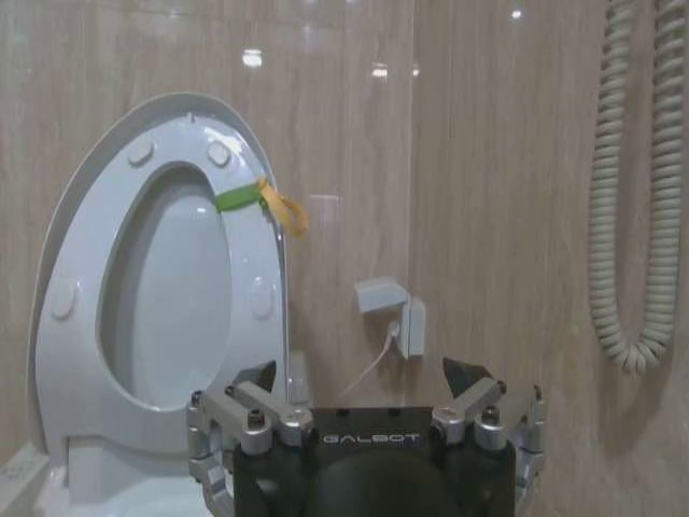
The depth of the spot at [201, 280] is 599 millimetres.
The depth of the spot at [553, 383] is 347 millimetres.
The depth of the spot at [554, 148] is 356 millimetres.
The depth of the spot at [561, 416] is 334 millimetres.
The depth of the spot at [338, 182] is 894 millimetres.
The depth of the spot at [62, 366] is 500 millimetres.
The actual distance between the spot at [553, 383] and the spot at [338, 182] is close to 644 millimetres.
Seen from the camera, the spot at [174, 322] lies at a depth of 589 millimetres.
